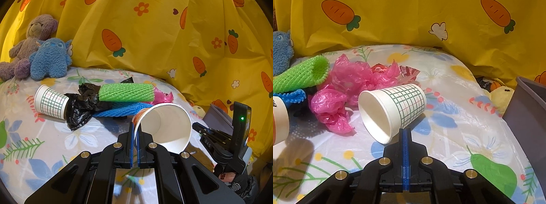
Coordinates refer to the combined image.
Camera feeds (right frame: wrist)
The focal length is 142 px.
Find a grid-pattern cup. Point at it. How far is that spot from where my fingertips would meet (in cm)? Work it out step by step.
Where the fingertips would meet: pixel (405, 138), depth ≈ 12.9 cm
Grid-pattern cup: pixel (393, 109), depth ≈ 15.0 cm
Forward = object depth - fingertip depth = 15.0 - 12.9 = 2.1 cm
Right of the fingertips ≈ -1.2 cm
Down from the fingertips ≈ -2.5 cm
Distance = √(forward² + right² + down²) = √(2.1² + (-1.2)² + (-2.5)²) = 3.5 cm
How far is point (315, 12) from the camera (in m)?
0.341
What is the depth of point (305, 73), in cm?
15.1
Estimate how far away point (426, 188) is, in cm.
6.7
